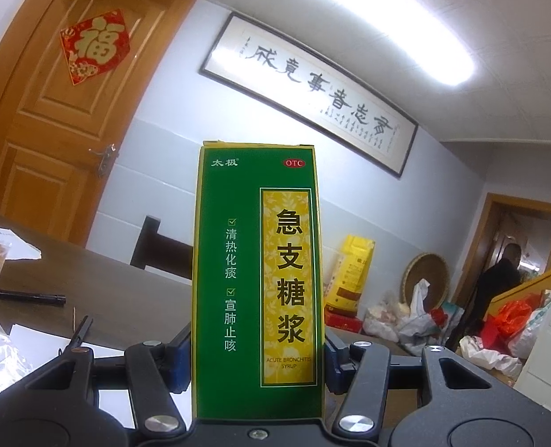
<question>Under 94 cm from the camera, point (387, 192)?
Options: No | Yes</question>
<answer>No</answer>
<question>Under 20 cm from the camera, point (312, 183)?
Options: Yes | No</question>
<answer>Yes</answer>
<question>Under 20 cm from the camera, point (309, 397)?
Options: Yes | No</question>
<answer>Yes</answer>
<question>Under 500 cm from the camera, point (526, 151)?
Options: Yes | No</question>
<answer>Yes</answer>
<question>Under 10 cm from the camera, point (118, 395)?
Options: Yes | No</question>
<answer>No</answer>
